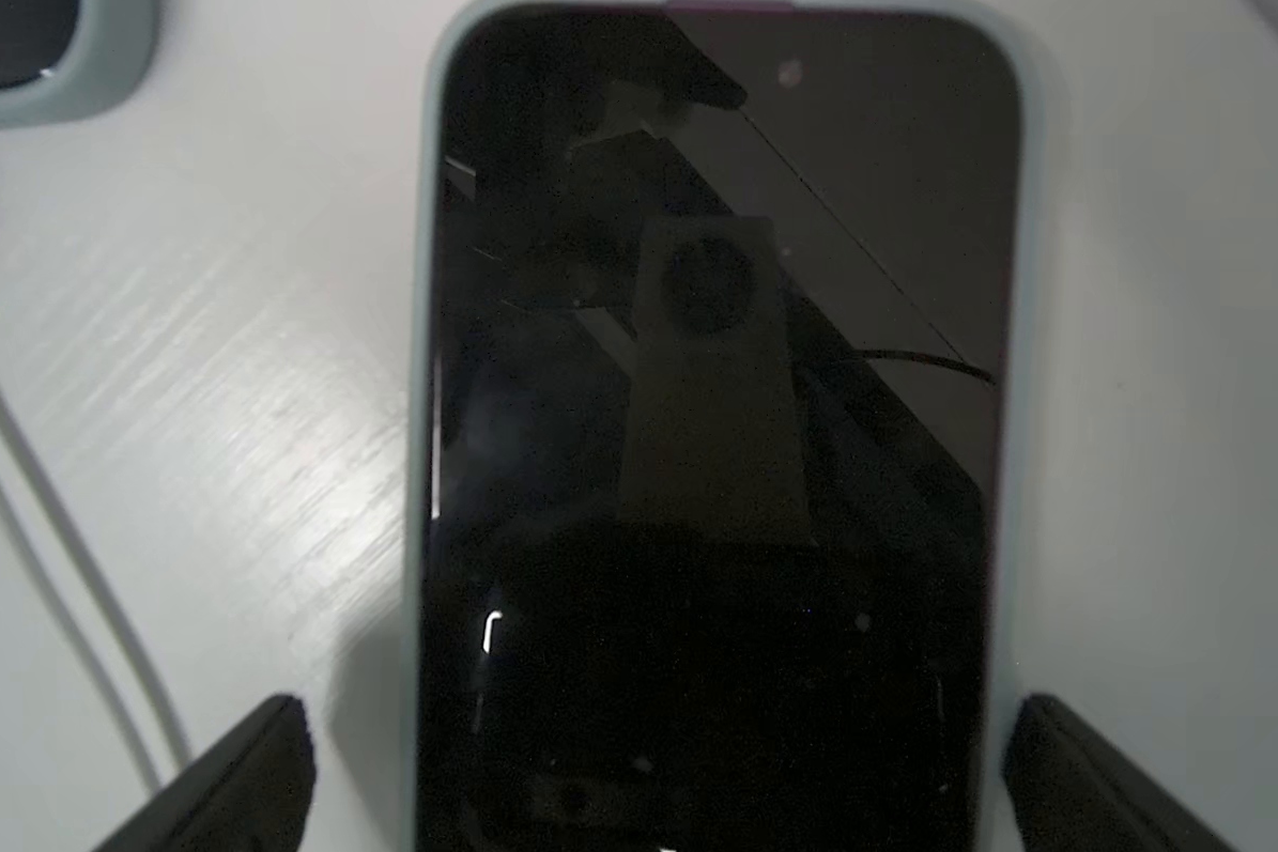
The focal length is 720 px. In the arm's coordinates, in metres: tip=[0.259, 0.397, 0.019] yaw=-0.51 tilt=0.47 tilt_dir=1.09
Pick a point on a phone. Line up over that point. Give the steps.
Phone: pixel (719, 248)
Where the gripper would land: (661, 734)
Error right in the image: about 0.006 m
Error up in the image: about 0.058 m
Image right, in the arm's axes = (cos(yaw), sin(yaw)) = (cos(-0.51), sin(-0.51)) = (0.873, -0.488)
Image up, in the arm's axes = (-sin(yaw), cos(yaw)) = (0.488, 0.873)
Move = error right * image right + error up * image up = 0.006 * (0.873, -0.488) + 0.058 * (0.488, 0.873) = (0.034, 0.048) m
Goal = tip + move = (0.259, 0.397) + (0.034, 0.048) = (0.293, 0.445) m
Distance to move = sqrt(0.034^2 + 0.048^2) = 0.059 m
Lined up already (within 0.02 m)? 0.059 >= 0.02, so no
